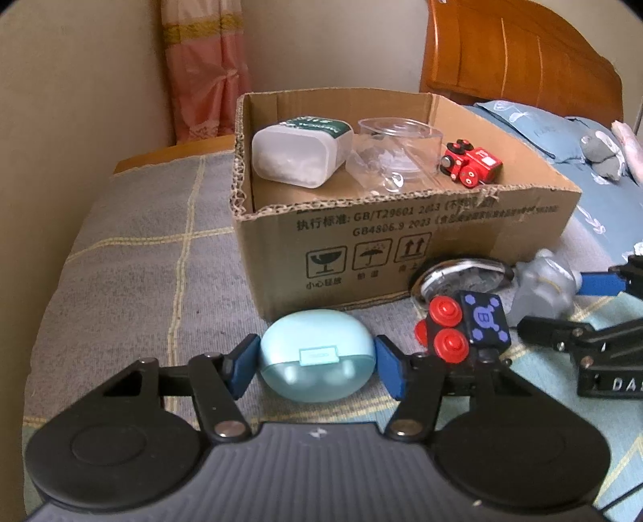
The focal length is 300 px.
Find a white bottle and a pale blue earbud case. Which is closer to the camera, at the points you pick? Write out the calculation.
White bottle: pixel (299, 154), depth ≈ 21.7 cm
Pale blue earbud case: pixel (316, 355), depth ≈ 12.6 cm
Compare the depths: 12.6 < 21.7
Closer: pale blue earbud case
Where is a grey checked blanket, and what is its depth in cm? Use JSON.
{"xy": [140, 249], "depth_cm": 21.1}
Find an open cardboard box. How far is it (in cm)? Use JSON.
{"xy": [402, 245], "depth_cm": 15.0}
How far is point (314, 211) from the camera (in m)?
0.122
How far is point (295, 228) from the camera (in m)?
0.126
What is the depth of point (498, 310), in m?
0.148
